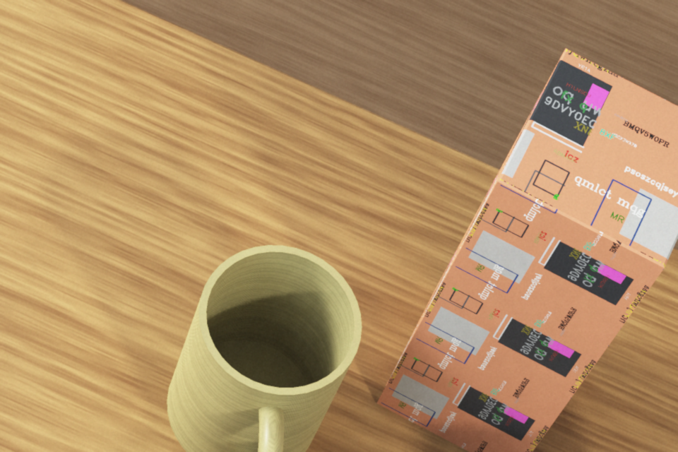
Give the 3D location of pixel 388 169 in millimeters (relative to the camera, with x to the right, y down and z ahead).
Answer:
(22, -26, 1092)

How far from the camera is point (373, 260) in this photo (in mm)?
1068

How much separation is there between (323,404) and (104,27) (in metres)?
0.234

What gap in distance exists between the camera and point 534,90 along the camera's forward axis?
198.8cm

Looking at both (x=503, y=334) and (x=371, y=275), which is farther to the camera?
(x=371, y=275)

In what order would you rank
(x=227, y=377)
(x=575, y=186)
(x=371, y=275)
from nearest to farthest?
(x=575, y=186), (x=227, y=377), (x=371, y=275)

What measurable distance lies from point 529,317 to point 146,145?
22.8 centimetres

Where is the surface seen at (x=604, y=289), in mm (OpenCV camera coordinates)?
(98, 24, 887)

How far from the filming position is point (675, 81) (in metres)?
2.022

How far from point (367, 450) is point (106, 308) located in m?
0.127

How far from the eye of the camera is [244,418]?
0.954 m

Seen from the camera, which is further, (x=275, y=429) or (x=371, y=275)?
(x=371, y=275)

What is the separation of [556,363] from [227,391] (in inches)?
5.10

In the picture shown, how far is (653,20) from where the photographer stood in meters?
2.047

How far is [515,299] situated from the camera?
92.0cm

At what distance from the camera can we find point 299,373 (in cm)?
103.0

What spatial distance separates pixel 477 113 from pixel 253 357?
0.960m

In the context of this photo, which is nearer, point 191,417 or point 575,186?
point 575,186

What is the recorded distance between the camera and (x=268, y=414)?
0.938 meters

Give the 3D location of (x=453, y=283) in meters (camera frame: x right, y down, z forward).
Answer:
(0.044, 0.022, 0.930)

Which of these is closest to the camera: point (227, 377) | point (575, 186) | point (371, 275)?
point (575, 186)

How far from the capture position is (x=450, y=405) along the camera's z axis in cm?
100.8

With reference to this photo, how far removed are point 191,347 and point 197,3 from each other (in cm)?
103.1
